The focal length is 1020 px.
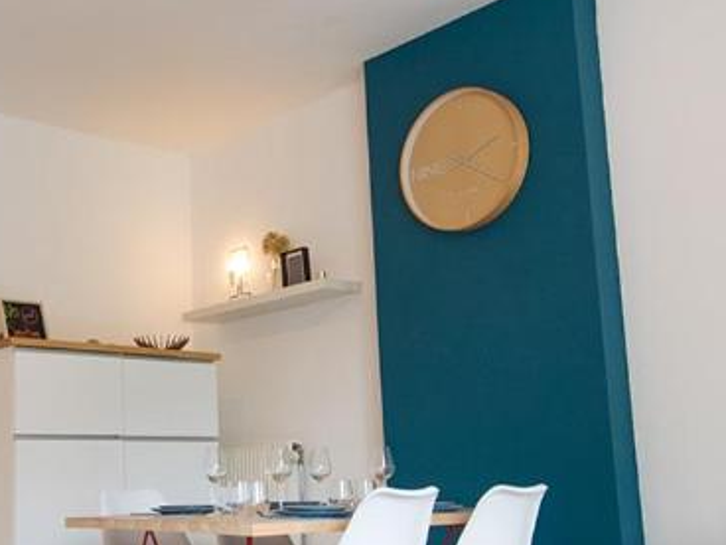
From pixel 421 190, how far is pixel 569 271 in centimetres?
80

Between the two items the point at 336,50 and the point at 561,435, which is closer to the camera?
the point at 561,435

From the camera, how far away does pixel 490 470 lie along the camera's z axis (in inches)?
170

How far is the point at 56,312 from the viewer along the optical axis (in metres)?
5.36

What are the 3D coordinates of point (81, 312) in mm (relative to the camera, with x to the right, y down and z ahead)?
(-1546, 221, 5464)

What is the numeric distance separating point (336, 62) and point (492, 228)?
1.23 meters

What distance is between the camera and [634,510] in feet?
13.3

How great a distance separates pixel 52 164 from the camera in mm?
5519

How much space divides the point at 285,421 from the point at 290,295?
0.73 m

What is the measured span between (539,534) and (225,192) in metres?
2.76

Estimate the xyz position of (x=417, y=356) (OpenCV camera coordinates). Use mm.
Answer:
(215, 377, 4680)

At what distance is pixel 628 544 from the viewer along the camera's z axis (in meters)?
3.97

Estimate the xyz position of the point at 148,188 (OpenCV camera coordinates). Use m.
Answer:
(-1.28, -0.50, 6.00)

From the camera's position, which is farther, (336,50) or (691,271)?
(336,50)

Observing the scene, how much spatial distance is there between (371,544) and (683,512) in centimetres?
160

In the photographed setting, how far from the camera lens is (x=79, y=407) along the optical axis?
466 cm

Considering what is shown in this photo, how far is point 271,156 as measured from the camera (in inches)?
225

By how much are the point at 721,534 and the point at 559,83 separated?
178cm

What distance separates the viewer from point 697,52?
4217 mm

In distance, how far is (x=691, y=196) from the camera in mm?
4162
